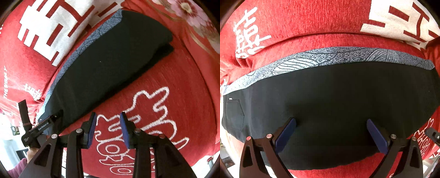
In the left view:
Which lies at the greater depth: the pants at column 110, row 54 or the spot at column 165, row 61?
The pants at column 110, row 54
Find the distance between the spot at column 52, row 123 and the pants at column 110, row 54. (Unit: millimeters)
207 millimetres
Estimate the camera's range to the spot at column 130, row 70. (Unit: millimeters)
126 millimetres
How far away does the spot at column 164, row 80 sit from the point where this was shot? (Unit: millimeters)
101 millimetres
